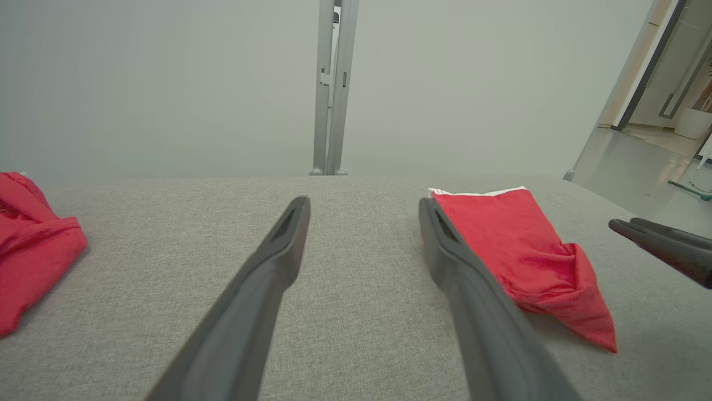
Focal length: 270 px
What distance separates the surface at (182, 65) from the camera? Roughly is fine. 23 in
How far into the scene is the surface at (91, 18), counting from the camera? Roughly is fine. 19 in
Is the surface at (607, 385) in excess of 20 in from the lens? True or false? False
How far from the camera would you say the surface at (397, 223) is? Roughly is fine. 13 in
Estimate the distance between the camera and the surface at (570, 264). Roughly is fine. 9 in
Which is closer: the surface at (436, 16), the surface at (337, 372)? The surface at (337, 372)
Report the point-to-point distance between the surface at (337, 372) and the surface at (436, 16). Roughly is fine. 29 in
